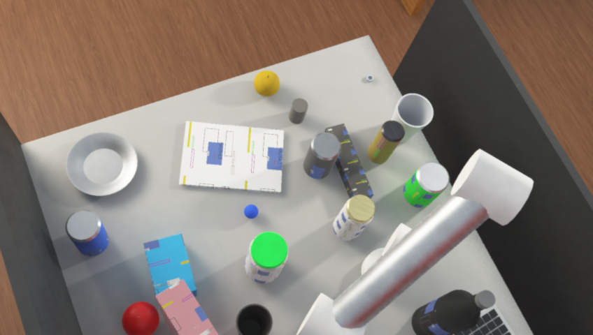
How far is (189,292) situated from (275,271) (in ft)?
0.81

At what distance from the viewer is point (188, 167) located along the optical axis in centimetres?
138.8

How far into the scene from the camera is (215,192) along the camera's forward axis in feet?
4.54

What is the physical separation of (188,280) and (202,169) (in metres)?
0.27

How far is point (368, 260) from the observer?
1338mm

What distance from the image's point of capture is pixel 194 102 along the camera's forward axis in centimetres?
146.0

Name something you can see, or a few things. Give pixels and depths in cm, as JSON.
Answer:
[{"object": "cup", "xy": [412, 114], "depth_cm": 148.2}, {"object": "cylinder", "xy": [298, 111], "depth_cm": 142.1}, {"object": "jar", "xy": [266, 257], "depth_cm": 120.0}, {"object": "can", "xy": [426, 184], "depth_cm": 134.3}]

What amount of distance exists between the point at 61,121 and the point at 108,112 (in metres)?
0.17

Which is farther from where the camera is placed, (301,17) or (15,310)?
(301,17)

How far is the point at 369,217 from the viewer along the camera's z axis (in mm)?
1258

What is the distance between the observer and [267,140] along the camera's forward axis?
56.66 inches

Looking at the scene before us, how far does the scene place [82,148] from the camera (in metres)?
1.36

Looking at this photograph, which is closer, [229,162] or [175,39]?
[229,162]

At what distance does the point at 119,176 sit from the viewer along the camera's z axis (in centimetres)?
136.3

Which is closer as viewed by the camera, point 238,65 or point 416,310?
point 416,310

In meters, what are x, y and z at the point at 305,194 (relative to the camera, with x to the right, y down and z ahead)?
(0.020, 0.061, 1.413)

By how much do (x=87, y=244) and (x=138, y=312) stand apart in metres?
0.17

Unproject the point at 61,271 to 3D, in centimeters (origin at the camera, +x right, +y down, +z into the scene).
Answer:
(-48.1, 21.2, 126.4)
